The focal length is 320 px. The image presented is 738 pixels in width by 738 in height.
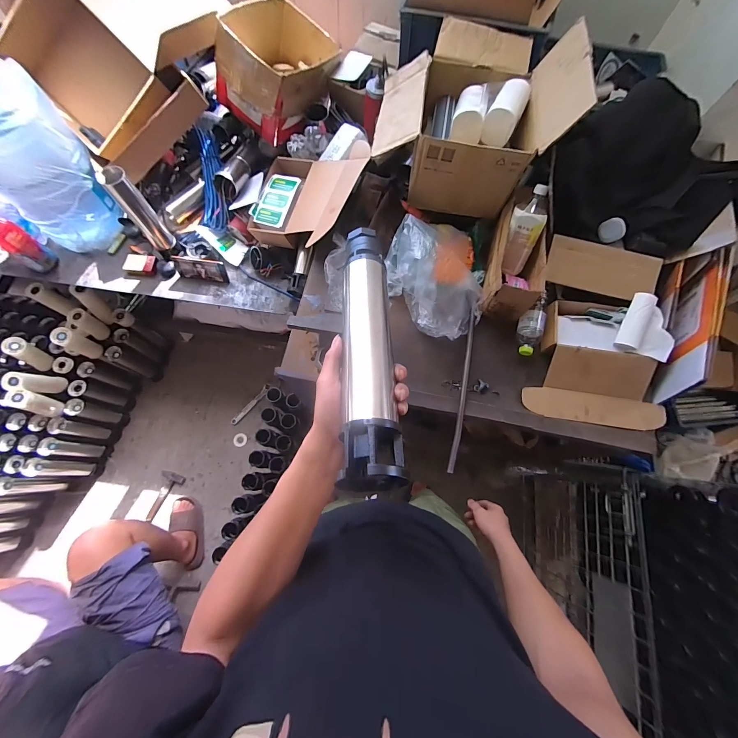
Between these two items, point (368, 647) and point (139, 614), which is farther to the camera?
point (139, 614)

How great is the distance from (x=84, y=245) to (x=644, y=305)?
1.665 meters

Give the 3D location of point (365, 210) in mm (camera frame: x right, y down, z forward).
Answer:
(-8, -425, 866)

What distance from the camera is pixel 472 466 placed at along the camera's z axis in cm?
145.2

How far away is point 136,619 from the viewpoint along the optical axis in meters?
0.922

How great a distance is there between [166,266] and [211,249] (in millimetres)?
169

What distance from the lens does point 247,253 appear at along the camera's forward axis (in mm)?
1073

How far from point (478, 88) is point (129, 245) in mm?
1172

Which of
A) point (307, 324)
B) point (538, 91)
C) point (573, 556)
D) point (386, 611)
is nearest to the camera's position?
point (386, 611)

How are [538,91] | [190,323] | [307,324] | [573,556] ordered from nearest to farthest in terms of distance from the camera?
1. [307,324]
2. [538,91]
3. [573,556]
4. [190,323]

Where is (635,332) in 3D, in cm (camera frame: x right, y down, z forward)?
(66.0, -9.0, 79.9)

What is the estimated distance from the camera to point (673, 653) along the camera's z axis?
0.888 m

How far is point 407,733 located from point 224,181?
4.072 ft

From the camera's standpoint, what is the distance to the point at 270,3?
1.037m

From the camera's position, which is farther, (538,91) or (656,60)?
(656,60)

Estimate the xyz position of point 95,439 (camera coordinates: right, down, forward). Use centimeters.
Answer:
(-117.5, 30.4, 138.5)

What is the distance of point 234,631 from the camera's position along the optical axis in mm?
325

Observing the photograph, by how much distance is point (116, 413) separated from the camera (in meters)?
1.464

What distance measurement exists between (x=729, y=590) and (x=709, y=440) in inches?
38.16

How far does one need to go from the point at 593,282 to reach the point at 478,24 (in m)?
0.744

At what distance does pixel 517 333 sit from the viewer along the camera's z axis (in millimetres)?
870

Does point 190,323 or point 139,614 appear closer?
point 139,614

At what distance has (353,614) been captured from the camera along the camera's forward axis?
293 mm
